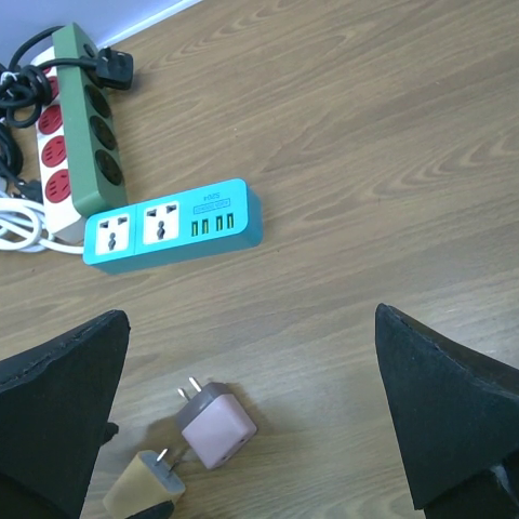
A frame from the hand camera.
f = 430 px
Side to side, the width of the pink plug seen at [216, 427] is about 1.8 in.
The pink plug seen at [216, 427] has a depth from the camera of 11.5 in.
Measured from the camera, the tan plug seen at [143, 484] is 11.9 in away.
